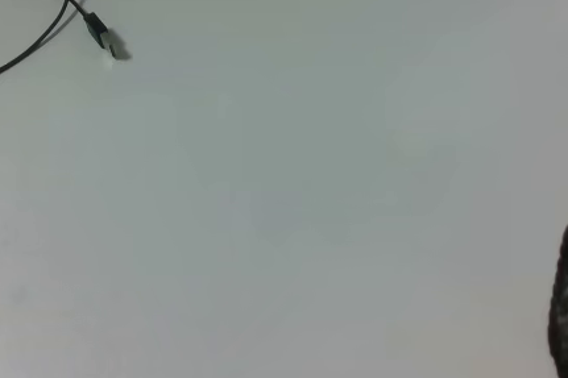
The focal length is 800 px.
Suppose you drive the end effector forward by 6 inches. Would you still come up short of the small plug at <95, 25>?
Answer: yes
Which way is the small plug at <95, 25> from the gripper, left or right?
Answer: left
